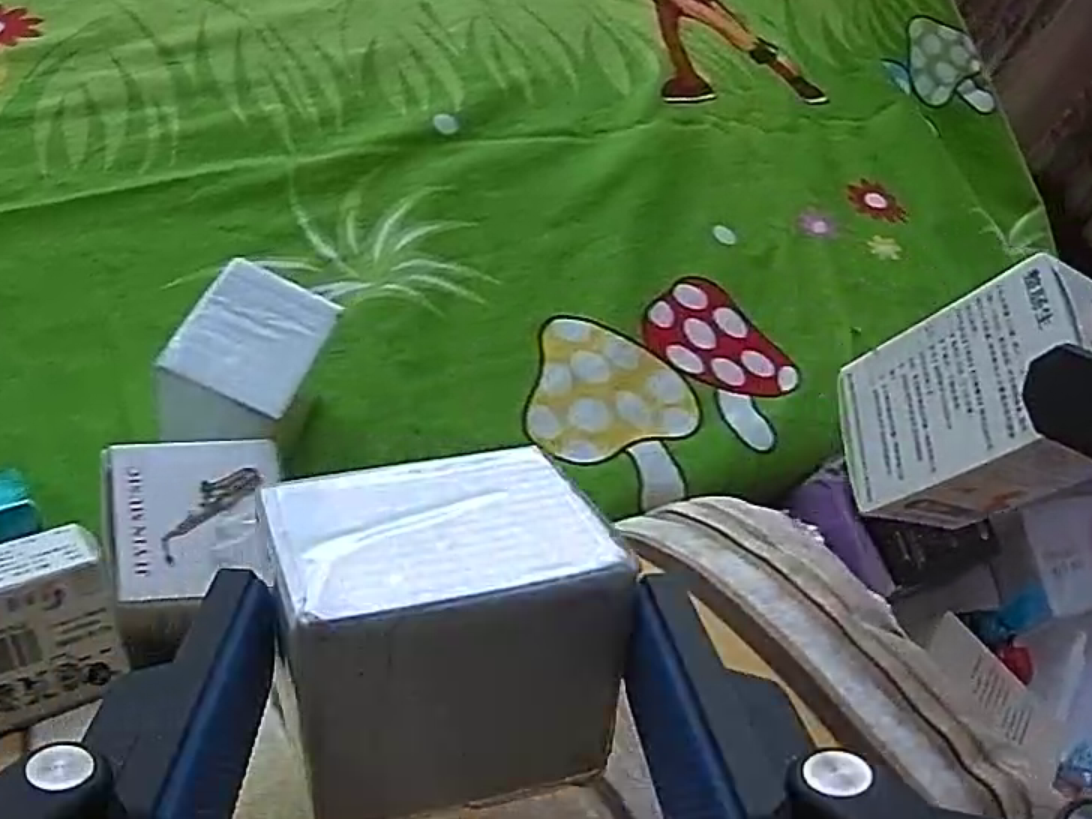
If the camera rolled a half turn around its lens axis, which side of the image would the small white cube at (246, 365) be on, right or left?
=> right
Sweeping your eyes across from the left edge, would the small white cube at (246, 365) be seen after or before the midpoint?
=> before
